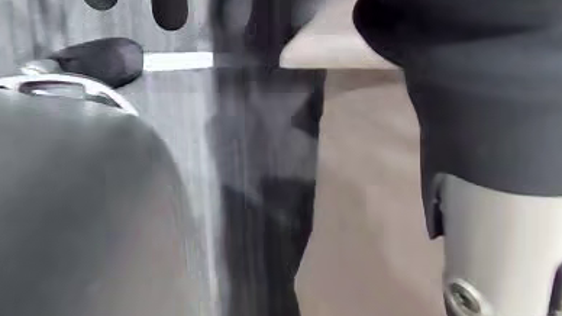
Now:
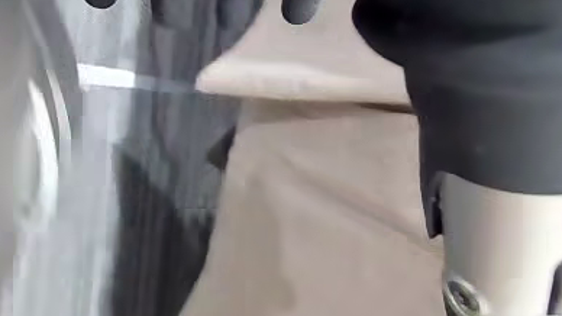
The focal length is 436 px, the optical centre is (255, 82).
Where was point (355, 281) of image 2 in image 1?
hidden
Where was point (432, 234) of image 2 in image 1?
on the gripper
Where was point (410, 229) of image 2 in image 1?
hidden
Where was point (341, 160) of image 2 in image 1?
hidden
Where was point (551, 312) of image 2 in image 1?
on the gripper
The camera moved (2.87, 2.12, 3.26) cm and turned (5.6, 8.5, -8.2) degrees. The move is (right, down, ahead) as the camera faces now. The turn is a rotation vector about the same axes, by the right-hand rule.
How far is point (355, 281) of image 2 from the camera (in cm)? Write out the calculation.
Same point in image 1: hidden, so can't triangulate
Estimated depth ≈ 36.4 cm
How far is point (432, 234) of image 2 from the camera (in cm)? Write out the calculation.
Same point in image 1: it moves with the camera, so can't triangulate
Estimated depth ≈ 8.3 cm
